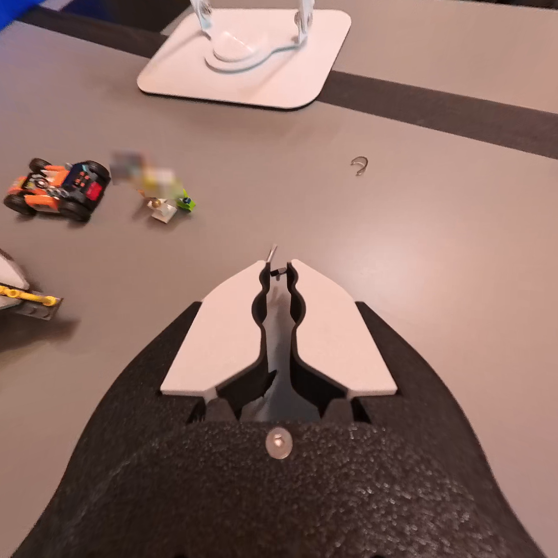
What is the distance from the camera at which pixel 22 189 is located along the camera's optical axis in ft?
0.729

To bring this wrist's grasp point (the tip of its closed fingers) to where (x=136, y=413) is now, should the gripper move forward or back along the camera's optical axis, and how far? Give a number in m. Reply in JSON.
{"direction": "back", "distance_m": 0.086}

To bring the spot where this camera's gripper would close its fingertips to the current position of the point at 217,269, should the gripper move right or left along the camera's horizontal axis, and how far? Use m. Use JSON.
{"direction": "left", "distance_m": 0.048}

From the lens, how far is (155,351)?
0.074 metres

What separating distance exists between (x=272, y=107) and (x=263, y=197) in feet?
0.369

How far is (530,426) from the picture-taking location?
12.3 cm

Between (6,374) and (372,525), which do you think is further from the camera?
(6,374)

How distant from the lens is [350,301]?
0.314 feet

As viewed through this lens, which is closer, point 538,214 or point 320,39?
point 538,214

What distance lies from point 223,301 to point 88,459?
0.057 m

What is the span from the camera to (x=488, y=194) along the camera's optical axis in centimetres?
17.2

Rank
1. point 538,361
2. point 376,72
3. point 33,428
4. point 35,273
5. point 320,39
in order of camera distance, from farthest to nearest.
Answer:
point 320,39, point 376,72, point 35,273, point 33,428, point 538,361

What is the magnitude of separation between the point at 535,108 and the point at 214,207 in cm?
27.9

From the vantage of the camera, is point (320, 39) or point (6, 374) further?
point (320, 39)

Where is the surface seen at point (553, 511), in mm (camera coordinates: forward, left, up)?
(111, -130, -110)

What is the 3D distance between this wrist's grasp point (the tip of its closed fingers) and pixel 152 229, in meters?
0.131

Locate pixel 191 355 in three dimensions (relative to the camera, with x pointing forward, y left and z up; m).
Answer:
(0.073, 0.027, -0.024)

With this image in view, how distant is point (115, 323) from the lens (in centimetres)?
17.8

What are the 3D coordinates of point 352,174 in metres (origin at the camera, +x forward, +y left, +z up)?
(0.196, -0.061, 0.088)

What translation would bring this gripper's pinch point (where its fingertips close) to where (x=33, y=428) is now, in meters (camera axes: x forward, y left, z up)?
(0.014, 0.166, -0.110)

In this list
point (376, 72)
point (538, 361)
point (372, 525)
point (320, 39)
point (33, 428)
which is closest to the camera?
point (372, 525)

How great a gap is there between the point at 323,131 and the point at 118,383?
24.1cm

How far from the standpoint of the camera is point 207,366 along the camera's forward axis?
70 millimetres

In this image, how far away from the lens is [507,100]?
0.199 meters

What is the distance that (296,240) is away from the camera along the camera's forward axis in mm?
181

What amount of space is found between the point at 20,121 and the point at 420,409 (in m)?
0.488

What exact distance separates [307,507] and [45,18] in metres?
0.718
